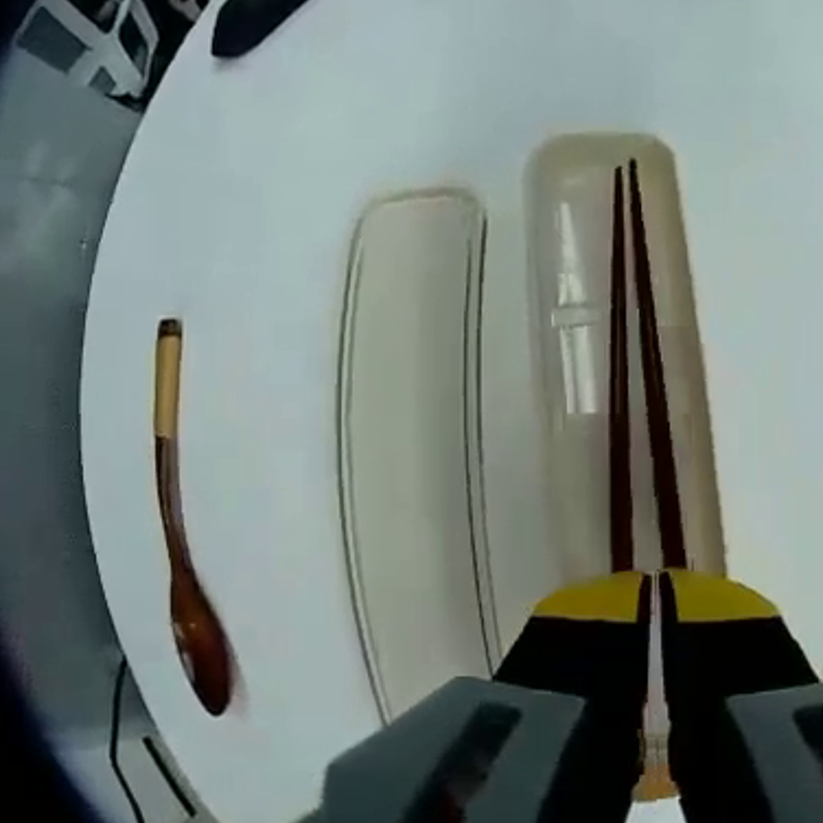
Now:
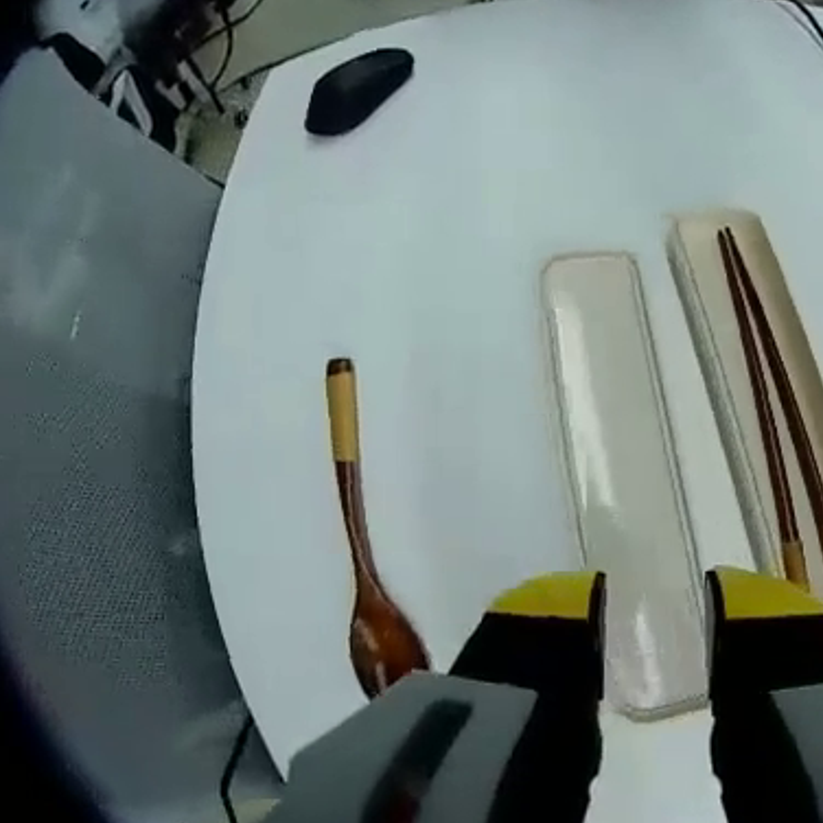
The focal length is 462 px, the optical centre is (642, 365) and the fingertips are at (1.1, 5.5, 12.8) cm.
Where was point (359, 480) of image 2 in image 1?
[176, 458]
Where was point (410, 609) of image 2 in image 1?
[213, 602]
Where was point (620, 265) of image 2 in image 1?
[459, 208]
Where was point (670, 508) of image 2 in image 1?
[458, 514]
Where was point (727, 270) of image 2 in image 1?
[616, 217]
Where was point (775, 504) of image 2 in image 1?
[611, 519]
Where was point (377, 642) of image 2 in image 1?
[184, 633]
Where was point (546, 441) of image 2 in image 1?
[327, 427]
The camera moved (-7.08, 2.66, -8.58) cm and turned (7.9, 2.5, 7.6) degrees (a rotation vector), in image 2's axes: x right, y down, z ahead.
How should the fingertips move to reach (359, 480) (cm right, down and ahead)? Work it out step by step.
In image 1: (176, 458)
Lens distortion: too large to triangulate
Estimated depth ≈ 19.4 cm
Right of the camera ≈ -14.1 cm
Down from the camera ≈ 5.8 cm
Offset = (right, down, depth) - fingertips = (-14.1, 5.8, 19.4) - (1.1, 5.5, 12.8) = (-15.2, 0.3, 6.6) cm
Is that point where the fingertips would close? no
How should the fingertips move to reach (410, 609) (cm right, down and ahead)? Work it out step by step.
In image 1: (213, 602)
Lens distortion: too large to triangulate
Estimated depth ≈ 17.7 cm
Right of the camera ≈ -11.1 cm
Down from the camera ≈ 11.7 cm
Offset = (right, down, depth) - fingertips = (-11.1, 11.7, 17.7) - (1.1, 5.5, 12.8) = (-12.2, 6.2, 4.9) cm
Is that point where the fingertips would close? no
